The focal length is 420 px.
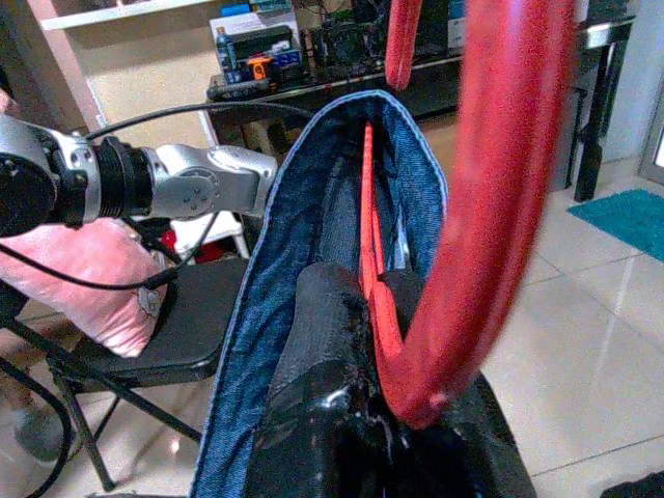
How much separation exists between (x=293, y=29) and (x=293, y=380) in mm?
1400

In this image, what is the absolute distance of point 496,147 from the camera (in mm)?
53

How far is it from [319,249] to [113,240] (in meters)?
0.708

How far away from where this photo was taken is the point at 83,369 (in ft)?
2.607

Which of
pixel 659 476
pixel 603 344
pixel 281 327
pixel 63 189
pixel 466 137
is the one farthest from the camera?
pixel 603 344

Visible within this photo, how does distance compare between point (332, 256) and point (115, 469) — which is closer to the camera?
point (332, 256)

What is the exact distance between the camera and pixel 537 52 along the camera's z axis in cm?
5.2

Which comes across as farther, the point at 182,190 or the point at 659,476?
the point at 659,476

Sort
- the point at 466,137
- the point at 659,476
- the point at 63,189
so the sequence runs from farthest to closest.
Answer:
the point at 659,476, the point at 63,189, the point at 466,137

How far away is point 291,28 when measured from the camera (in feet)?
4.116

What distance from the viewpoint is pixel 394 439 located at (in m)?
0.063

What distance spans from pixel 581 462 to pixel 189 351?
82.8 cm

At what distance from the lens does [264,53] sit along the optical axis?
1.256m

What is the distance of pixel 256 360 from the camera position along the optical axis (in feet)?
0.524

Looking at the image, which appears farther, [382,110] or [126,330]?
[126,330]

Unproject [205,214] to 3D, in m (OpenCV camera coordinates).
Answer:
(-0.109, -0.025, 0.363)

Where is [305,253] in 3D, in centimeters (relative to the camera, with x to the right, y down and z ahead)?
(-1.1, 0.5, 18.5)

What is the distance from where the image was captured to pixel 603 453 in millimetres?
850

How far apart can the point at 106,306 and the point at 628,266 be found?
1418mm

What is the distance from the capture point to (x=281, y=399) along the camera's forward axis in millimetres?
61

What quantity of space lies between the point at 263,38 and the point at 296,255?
1.232 metres

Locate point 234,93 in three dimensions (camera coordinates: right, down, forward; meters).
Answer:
(-0.278, -0.430, 1.203)

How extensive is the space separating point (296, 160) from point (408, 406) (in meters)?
0.136
